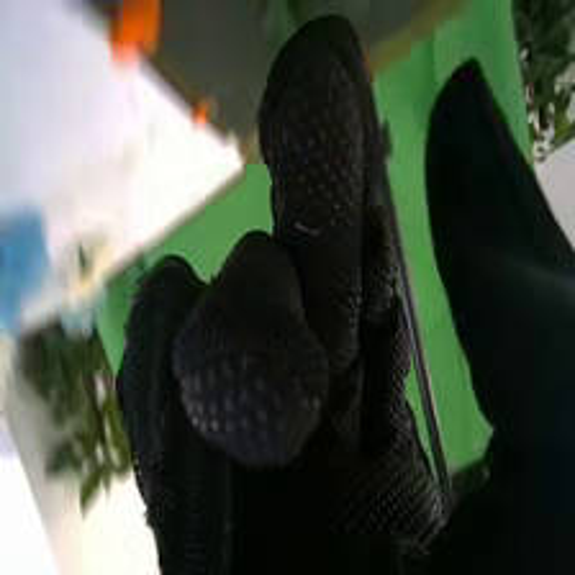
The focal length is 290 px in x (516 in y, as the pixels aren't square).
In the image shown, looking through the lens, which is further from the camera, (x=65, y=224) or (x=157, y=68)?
(x=65, y=224)

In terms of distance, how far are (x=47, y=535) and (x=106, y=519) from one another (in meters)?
0.46

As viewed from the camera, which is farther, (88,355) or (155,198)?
(88,355)

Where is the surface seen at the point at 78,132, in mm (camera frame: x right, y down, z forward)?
(-96, -39, 130)

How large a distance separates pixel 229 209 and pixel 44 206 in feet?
3.71

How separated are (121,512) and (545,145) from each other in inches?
174.43

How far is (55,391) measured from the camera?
250.7 cm

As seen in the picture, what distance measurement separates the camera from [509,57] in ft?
3.95

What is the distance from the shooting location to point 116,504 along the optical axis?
2812 mm

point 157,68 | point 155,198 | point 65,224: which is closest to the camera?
point 157,68

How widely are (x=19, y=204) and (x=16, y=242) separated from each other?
1.4cm

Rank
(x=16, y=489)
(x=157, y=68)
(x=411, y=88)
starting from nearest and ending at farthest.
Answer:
(x=157, y=68) → (x=411, y=88) → (x=16, y=489)

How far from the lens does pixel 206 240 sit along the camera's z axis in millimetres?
1277

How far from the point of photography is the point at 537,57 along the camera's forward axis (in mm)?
2529

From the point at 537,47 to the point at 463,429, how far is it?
2.34 metres

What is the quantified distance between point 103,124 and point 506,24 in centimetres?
156.0

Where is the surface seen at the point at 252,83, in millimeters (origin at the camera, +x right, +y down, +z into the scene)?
(-25, -77, 196)

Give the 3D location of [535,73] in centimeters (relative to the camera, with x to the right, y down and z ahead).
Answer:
(216.3, -105.5, 254.1)

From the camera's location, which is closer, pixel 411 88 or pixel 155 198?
pixel 155 198

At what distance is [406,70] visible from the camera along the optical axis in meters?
1.18

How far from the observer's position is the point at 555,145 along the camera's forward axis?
2.58m

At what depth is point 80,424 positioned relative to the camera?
100.69 inches

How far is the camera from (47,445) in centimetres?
246.7
